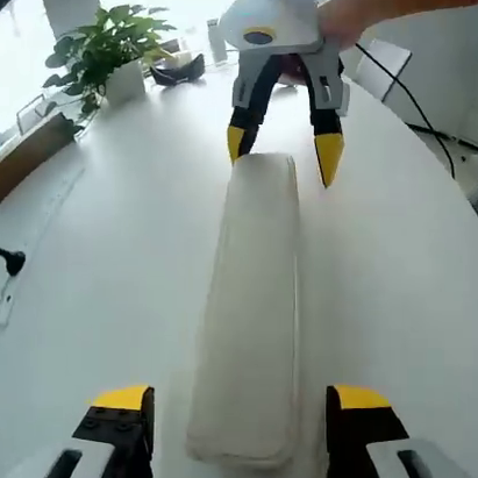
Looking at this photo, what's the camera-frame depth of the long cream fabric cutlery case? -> 5.3 in.
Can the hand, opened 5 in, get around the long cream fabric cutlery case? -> Yep.
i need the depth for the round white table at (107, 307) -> 7.2 in.
